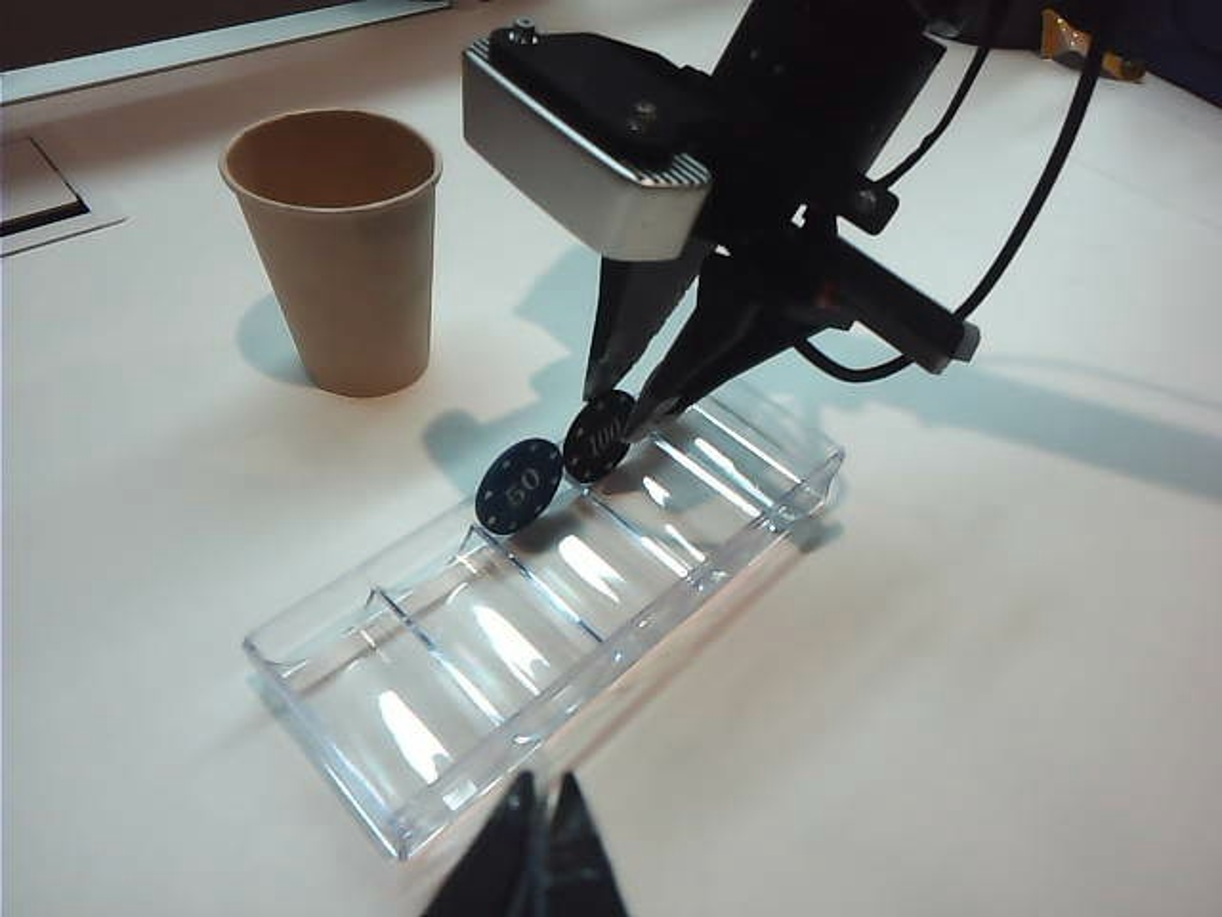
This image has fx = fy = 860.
**Question:** Determine whether the cup is wider than 3 cm. (yes/no)
**Answer:** yes

**Question:** Determine whether the blue chip near (520, 486) is wider than 7 cm. (yes/no)
**Answer:** no

**Question:** How far does the camera sit from the cup? [cm]
**Answer:** 35.0 cm

**Question:** The cup near (333, 186) to the edge-on black chip near (596, 447), how far? [cm]
**Answer:** 15.3 cm

